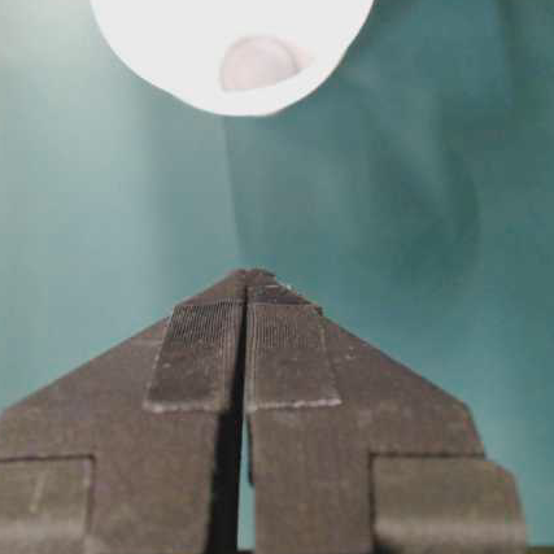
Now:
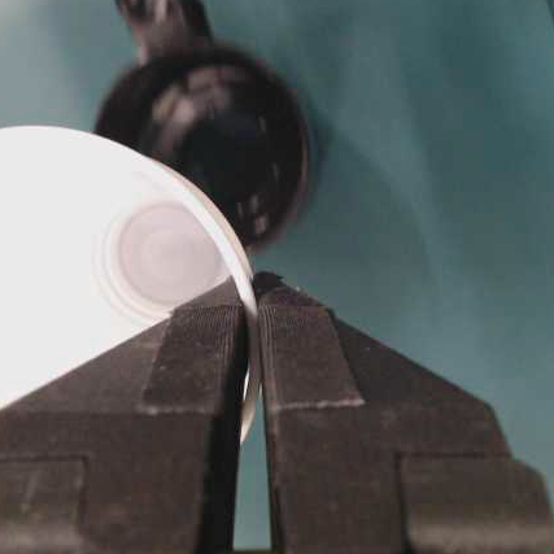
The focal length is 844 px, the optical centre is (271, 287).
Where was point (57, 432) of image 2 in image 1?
on the gripper
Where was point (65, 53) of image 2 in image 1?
out of view
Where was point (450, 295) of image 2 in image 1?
[520, 21]
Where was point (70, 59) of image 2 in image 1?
out of view
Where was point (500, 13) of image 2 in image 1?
out of view
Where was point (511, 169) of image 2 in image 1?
out of view
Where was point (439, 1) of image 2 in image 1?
out of view
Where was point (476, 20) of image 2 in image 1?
out of view
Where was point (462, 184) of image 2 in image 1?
out of view
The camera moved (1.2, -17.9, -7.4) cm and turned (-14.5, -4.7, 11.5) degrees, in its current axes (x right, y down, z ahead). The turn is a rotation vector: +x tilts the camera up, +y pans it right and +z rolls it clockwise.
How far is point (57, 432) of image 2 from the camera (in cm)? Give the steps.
Same point in image 1: it moves with the camera, so can't triangulate
Depth ≈ 8.8 cm
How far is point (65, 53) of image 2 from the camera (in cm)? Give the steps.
Same point in image 1: out of view, so can't triangulate
Depth ≈ 33.1 cm
